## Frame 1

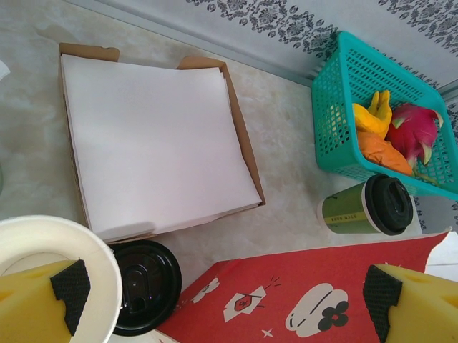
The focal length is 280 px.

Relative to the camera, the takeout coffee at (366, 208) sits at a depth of 38.7 centimeters.
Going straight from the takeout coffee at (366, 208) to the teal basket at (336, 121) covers 15.8 centimeters.
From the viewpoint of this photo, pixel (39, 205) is 28.4 centimeters away.
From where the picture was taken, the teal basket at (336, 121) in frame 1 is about 46.9 centimeters away.
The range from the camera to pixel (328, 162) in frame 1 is 48.6 centimeters.
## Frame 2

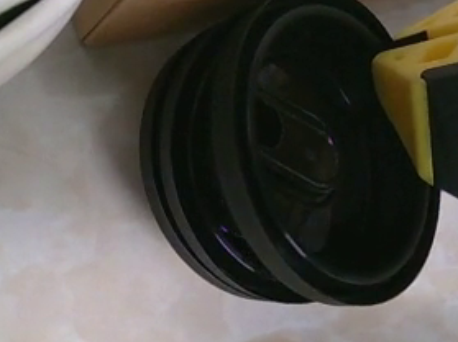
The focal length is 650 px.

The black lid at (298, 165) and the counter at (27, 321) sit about 9.3 centimeters from each other.
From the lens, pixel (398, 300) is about 24.9 centimeters away.
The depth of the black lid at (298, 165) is 20.0 centimeters.
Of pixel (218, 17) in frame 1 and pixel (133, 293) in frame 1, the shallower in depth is pixel (133, 293) in frame 1.
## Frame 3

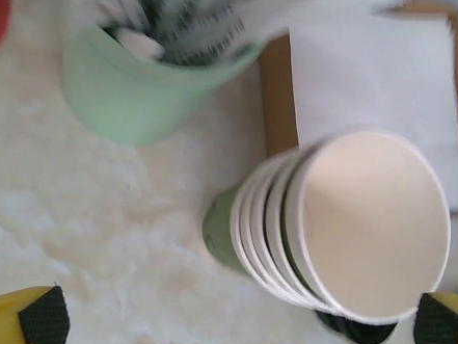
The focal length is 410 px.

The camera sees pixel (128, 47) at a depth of 17.1 centimeters.
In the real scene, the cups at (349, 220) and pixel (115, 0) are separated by 16.1 centimeters, point to point.
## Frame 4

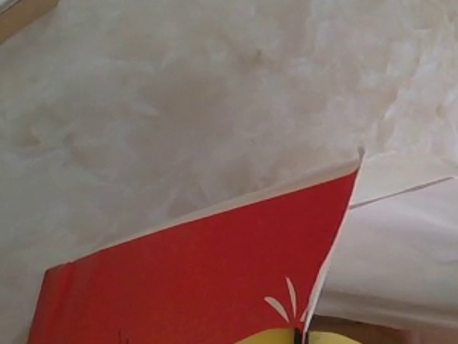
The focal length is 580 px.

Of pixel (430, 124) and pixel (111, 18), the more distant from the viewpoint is pixel (430, 124).
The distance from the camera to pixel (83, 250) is 32.7 centimeters.
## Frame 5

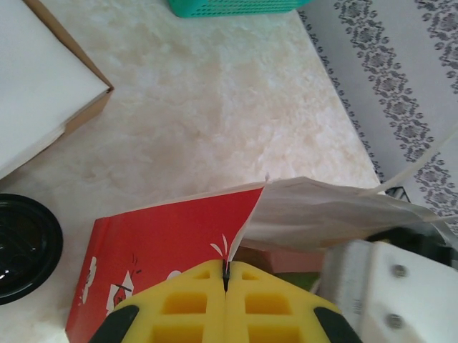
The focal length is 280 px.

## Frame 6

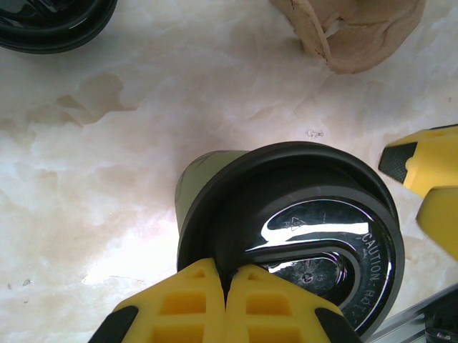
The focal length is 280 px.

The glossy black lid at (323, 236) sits 9.1 centimeters from the camera.
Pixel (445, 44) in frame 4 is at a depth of 46.9 centimeters.
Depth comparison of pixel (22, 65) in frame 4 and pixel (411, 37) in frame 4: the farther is pixel (411, 37) in frame 4.
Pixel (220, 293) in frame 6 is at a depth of 7.0 centimeters.
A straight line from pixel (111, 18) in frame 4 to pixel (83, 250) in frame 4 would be 13.6 centimeters long.
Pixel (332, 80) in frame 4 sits 41.4 centimeters from the camera.
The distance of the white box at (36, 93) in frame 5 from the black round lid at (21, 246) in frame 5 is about 14.0 centimeters.
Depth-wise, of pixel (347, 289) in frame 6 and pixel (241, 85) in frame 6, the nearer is pixel (347, 289) in frame 6.
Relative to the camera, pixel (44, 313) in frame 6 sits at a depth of 19.0 centimeters.
